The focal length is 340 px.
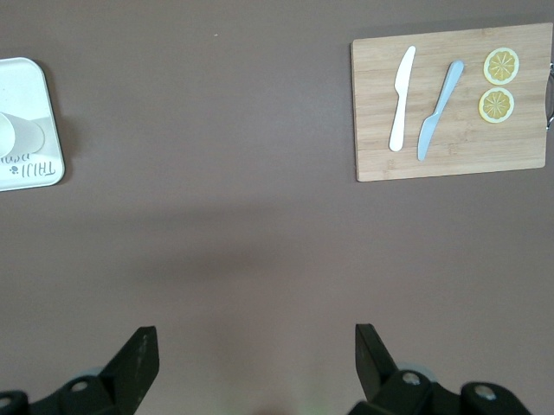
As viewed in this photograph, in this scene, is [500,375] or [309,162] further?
[500,375]

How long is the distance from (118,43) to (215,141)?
23.4 centimetres

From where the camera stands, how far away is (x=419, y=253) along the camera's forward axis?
621 mm

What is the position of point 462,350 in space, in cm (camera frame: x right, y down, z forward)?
(35.9, 27.8, 64.9)

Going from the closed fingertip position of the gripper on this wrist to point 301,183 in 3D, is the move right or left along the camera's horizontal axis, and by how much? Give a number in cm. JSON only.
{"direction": "right", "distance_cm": 5.1}

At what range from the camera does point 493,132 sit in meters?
0.574

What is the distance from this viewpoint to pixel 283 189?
60.7 cm

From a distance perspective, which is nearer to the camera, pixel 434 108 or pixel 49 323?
pixel 434 108

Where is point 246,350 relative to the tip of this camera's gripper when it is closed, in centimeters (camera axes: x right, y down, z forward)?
(-5.3, 21.9, 49.1)

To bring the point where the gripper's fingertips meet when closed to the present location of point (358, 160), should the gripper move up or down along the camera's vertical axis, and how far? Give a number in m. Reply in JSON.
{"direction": "up", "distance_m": 0.145}

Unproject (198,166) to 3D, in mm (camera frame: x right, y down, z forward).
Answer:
(-145, -76, 602)

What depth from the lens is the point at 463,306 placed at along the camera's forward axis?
2.085 ft

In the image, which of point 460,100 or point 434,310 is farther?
point 434,310

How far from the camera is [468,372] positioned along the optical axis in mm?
656

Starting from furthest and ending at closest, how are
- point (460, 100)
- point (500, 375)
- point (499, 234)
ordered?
point (500, 375)
point (499, 234)
point (460, 100)

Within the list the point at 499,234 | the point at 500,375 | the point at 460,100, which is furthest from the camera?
the point at 500,375

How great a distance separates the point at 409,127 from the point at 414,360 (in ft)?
1.472

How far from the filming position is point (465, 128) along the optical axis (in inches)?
22.57

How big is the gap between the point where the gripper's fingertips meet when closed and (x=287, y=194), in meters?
0.453

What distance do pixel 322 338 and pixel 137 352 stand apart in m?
0.575

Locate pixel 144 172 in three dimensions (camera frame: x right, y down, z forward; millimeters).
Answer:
(-243, -66, 605)

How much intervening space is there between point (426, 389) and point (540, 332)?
2.415ft

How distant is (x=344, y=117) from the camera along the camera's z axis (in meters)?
0.586

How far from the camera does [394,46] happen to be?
552mm

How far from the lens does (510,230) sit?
612 mm

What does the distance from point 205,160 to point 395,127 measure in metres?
0.336

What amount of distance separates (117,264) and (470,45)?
0.735 meters
